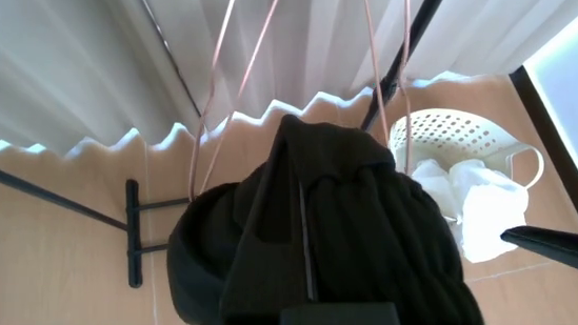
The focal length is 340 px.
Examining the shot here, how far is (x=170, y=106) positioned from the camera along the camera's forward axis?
1199mm

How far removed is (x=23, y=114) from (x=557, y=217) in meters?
1.969

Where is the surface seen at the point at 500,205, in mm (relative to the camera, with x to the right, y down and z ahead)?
(604, 123, 989)

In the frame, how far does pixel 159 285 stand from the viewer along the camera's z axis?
1.224m

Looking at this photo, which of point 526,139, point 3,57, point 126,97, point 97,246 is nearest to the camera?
point 3,57

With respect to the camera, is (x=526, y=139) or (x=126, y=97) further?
(x=526, y=139)

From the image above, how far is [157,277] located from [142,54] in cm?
77.0

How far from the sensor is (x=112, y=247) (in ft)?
4.151

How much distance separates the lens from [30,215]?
129.8 centimetres

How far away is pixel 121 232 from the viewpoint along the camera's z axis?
50.59 inches

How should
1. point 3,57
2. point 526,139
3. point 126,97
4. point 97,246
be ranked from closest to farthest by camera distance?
1. point 3,57
2. point 126,97
3. point 97,246
4. point 526,139

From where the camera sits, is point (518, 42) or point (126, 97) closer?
point (126, 97)

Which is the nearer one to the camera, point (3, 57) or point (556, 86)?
point (3, 57)

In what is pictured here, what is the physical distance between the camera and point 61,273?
48.27 inches

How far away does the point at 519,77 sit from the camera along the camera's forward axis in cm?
152.5

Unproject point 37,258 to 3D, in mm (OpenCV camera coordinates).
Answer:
(-910, 347, 1243)

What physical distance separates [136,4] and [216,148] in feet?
2.364

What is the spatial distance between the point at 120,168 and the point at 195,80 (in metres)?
0.559

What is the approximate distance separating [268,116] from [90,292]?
3.061ft

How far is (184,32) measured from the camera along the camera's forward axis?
2.912 feet

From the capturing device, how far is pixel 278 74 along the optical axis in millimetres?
1239

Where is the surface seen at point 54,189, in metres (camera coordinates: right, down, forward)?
(-0.914, 0.107, 1.335)

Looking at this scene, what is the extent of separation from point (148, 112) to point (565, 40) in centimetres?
156.1
